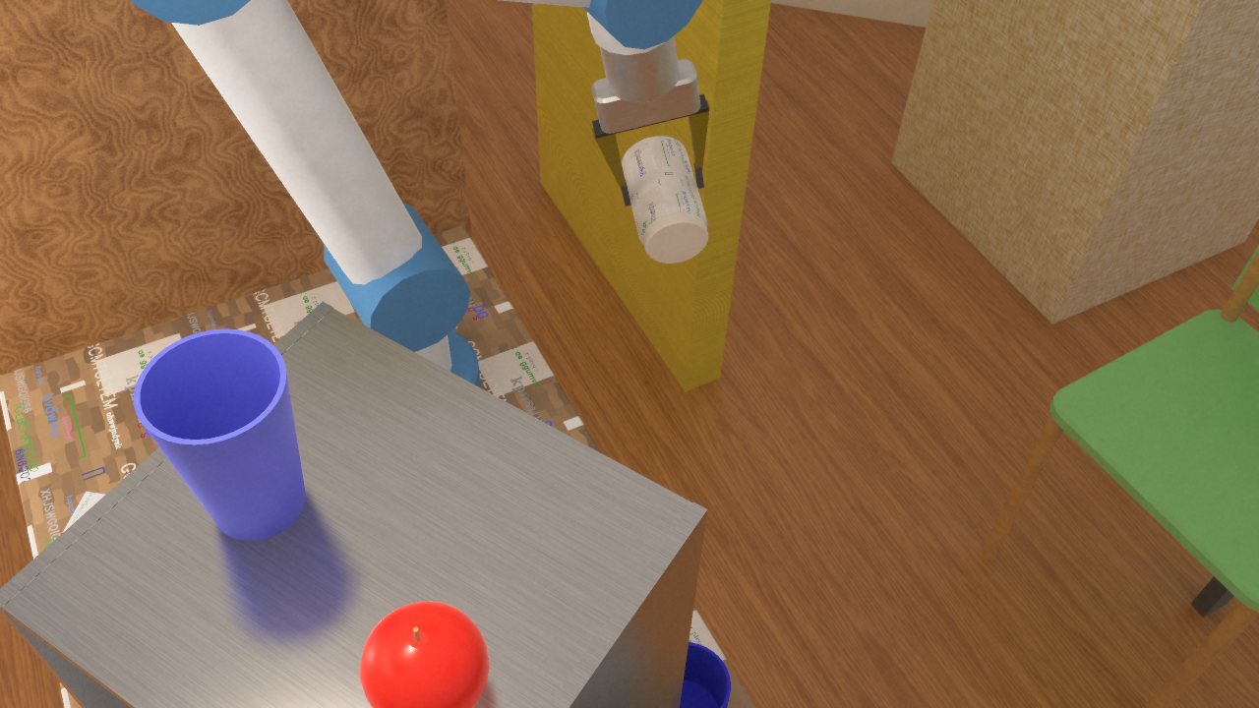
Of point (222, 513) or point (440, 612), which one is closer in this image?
point (440, 612)

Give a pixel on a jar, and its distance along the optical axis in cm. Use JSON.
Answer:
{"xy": [665, 200], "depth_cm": 121.8}

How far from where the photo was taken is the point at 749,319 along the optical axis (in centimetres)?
250.4

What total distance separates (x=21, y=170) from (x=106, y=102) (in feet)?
0.354

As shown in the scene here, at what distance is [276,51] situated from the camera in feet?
2.760

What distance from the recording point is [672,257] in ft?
4.100

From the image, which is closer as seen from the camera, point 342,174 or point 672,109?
point 342,174

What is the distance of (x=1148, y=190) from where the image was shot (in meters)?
2.275

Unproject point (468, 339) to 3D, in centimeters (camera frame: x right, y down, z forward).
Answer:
(-18.6, -1.6, 130.7)

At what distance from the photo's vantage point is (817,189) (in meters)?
2.787

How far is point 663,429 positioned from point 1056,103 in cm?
102.4

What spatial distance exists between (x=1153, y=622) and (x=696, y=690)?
4.460 feet

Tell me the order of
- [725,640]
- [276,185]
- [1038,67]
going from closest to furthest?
1. [276,185]
2. [725,640]
3. [1038,67]

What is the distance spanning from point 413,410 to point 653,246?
22.99 inches

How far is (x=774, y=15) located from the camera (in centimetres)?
326.7

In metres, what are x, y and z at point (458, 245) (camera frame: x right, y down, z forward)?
(-0.212, -0.135, 1.406)

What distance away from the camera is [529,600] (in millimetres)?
607

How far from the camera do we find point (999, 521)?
2039mm
